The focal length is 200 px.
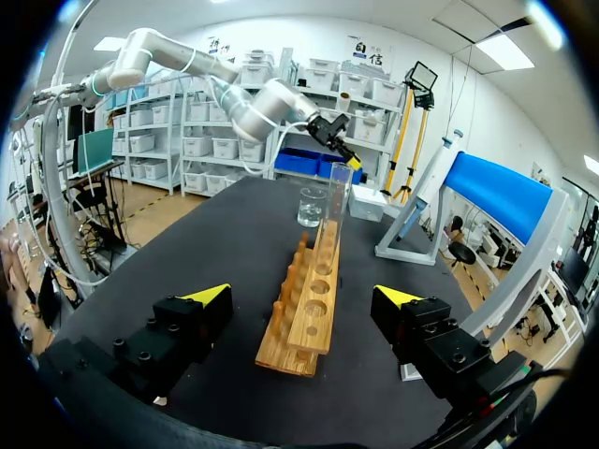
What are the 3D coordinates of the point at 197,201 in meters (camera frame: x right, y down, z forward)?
(-1.303, -0.216, 2.189)

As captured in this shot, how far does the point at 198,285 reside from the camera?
0.268 m

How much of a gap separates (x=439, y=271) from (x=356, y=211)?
0.302 m

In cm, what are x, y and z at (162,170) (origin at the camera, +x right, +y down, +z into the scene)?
(-215.4, -73.8, 239.0)

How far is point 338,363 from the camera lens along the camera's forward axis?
193 mm

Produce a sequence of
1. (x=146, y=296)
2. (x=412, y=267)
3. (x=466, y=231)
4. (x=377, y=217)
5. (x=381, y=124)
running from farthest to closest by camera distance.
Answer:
(x=466, y=231)
(x=381, y=124)
(x=377, y=217)
(x=412, y=267)
(x=146, y=296)

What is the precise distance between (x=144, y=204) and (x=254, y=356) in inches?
103.19

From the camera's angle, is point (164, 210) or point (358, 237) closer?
point (358, 237)

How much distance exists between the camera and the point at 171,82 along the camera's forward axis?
1605 millimetres

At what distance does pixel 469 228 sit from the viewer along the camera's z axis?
2075 millimetres

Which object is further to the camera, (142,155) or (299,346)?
(142,155)

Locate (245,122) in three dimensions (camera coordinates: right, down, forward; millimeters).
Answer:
(-149, -250, 451)

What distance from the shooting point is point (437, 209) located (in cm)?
231.6

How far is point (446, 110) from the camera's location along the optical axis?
1745mm

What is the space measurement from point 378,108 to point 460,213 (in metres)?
1.834

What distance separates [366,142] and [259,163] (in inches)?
43.15

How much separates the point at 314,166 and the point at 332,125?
1.321m

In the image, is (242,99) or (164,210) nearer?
(242,99)

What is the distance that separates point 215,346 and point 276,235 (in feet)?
0.924

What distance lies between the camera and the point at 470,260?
3.982 ft

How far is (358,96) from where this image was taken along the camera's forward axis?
151.8cm

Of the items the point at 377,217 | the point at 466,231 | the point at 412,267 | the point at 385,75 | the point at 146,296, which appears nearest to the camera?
the point at 146,296

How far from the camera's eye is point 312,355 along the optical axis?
18.6 cm
